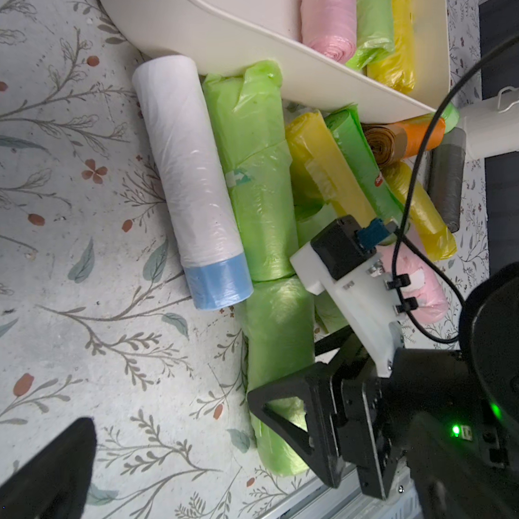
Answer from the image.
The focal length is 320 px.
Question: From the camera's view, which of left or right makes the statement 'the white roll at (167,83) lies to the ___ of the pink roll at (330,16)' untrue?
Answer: right

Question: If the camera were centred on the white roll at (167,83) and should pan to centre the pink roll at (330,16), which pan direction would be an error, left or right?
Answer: left

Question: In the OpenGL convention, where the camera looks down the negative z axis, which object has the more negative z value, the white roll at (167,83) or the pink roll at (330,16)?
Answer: the pink roll

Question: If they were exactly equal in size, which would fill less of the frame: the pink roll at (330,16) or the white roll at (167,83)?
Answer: the pink roll

